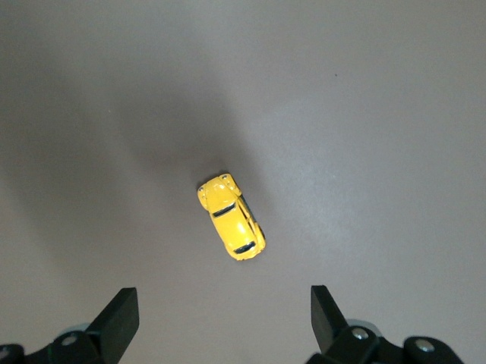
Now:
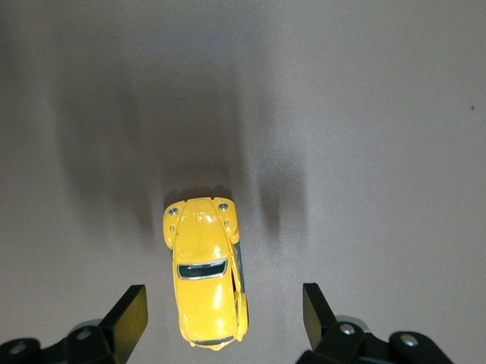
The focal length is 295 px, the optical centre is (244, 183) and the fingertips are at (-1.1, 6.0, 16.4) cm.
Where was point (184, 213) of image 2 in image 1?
[207, 187]
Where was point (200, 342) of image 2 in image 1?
[238, 250]
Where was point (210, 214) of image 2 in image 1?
[220, 184]
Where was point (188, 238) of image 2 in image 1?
[213, 198]
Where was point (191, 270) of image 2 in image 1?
[219, 212]
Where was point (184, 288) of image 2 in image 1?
[218, 222]
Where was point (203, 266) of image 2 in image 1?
[224, 208]
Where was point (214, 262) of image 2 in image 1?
[229, 205]
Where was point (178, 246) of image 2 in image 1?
[209, 204]
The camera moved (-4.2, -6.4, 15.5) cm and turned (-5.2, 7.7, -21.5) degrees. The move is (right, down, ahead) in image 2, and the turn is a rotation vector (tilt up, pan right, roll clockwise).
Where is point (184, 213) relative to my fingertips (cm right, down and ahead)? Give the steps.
In image 1: (207, 187)
Lens distortion: small
Without the rotation = (207, 187) rotated by (5.2, -7.7, 21.5) degrees = (173, 139)
Disparity in y = 139 - 213 = -74 px
Pixels from centre = 139 - 183 = -44 px
Depth = (focal length * move down - pixels from centre * move ahead) / disparity = (295 * (-6.4) - (-44) * 15.5) / (-74) = (-1888 - (-682)) / (-74) = -1206 / (-74) = 16.3 cm
Right of the camera = (x - centre x) * depth / focal length = (184 - 244) * 16.3 / 295 = -3.3 cm
Down from the camera = (y - centre y) * depth / focal length = (213 - 183) * 16.3 / 295 = 1.7 cm
Offset = (right, down, depth) - fingertips = (-3.3, 1.7, 16.3) - (-1.1, 6.0, 16.4) = (-2.2, -4.3, -0.1) cm
Between the fingers? no
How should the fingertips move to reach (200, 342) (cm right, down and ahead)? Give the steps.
In image 1: (238, 250)
Lens distortion: small
Without the rotation = (238, 250) rotated by (5.2, -7.7, 21.5) degrees = (180, 210)
Disparity in y = 210 - 342 = -132 px
Pixels from centre = 210 - 183 = 27 px
Depth = (focal length * move down - pixels from centre * move ahead) / disparity = (295 * (-6.4) - 27 * 15.5) / (-132) = (-1888 - 418.5) / (-132) = -2306.5 / (-132) = 17.5 cm
Right of the camera: about -2.6 cm
Down from the camera: about 9.6 cm
Offset = (right, down, depth) - fingertips = (-2.6, 9.6, 17.5) - (-1.1, 6.0, 16.4) = (-1.5, 3.6, 1.1) cm
Between the fingers? no
